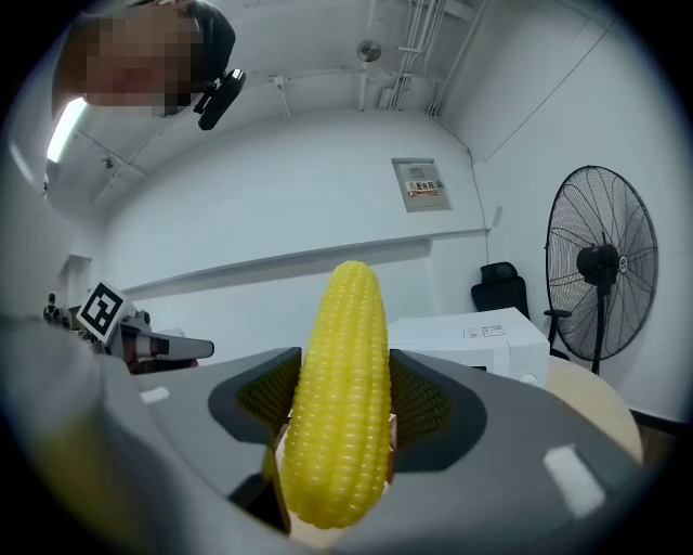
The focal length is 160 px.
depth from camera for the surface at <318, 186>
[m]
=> 1.2
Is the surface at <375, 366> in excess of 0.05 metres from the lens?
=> yep
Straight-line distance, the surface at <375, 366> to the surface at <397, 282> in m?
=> 1.3
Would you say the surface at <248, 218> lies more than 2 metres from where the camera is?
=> nope
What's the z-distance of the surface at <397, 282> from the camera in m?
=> 1.3
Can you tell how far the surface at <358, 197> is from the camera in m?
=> 1.2
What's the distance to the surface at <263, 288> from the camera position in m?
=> 1.3
